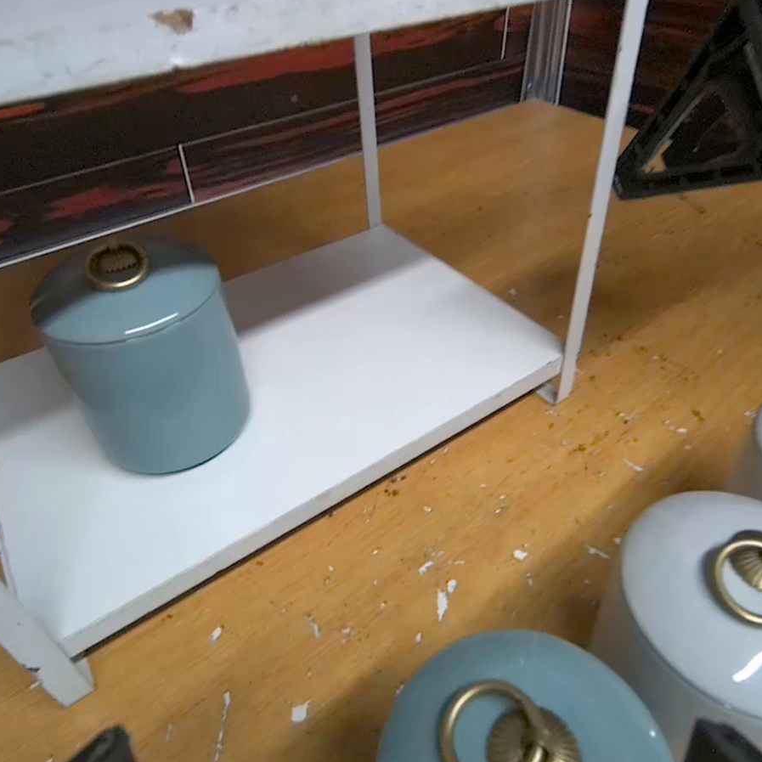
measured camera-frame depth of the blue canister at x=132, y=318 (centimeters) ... 22
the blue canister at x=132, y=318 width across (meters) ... 0.07
